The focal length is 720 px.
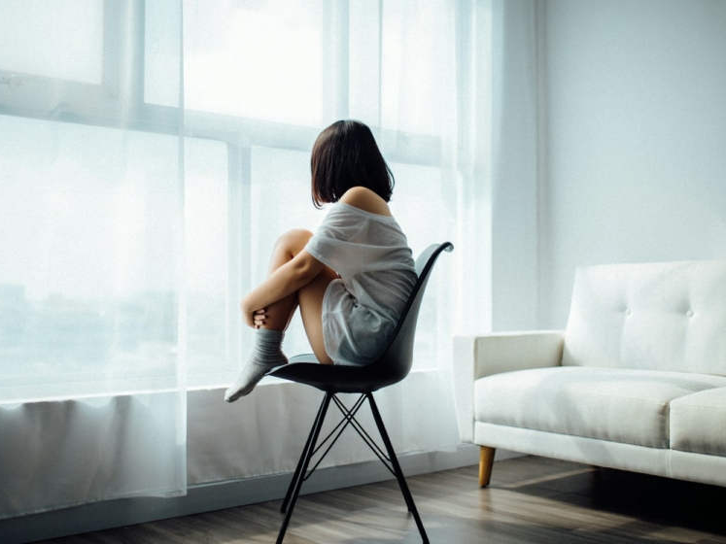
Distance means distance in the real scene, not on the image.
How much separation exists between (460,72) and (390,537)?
2018 millimetres

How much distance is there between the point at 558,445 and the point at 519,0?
221cm

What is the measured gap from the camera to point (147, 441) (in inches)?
86.6

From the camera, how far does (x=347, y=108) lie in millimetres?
2783

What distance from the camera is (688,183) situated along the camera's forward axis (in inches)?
118

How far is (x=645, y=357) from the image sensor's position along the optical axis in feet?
8.79

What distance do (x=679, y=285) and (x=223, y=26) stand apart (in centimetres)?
188

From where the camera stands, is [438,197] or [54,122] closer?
[54,122]

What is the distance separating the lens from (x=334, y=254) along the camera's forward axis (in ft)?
6.11

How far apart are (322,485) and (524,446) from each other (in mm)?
747

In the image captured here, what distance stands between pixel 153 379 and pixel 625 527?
1492 millimetres

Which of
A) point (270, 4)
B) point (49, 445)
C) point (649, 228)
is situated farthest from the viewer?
point (649, 228)

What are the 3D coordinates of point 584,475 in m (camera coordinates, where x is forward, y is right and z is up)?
(2.89, 0.88, -0.81)

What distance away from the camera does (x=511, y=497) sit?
2.53 meters

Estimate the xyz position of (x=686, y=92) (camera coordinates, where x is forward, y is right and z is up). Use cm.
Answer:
(301, 134, 74)

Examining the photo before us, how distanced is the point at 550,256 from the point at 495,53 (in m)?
1.01

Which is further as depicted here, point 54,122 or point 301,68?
point 301,68

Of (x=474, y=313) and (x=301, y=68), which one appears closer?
(x=301, y=68)

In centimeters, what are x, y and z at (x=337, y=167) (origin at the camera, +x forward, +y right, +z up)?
(207, -7, 30)

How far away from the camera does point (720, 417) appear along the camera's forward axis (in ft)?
6.43

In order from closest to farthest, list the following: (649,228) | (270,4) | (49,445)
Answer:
(49,445)
(270,4)
(649,228)

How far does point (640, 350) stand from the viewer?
2.70 meters

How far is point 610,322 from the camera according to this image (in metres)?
2.82
